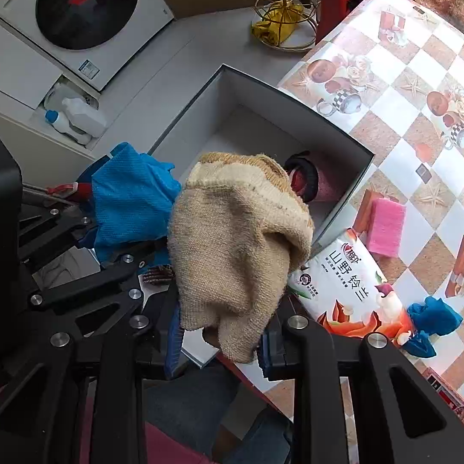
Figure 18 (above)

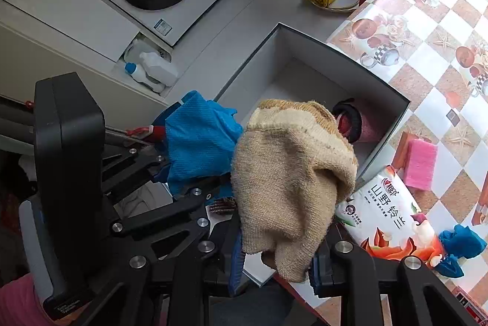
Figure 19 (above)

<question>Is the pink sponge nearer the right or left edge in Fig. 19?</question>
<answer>right</answer>
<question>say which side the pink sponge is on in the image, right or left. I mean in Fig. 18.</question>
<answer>right</answer>
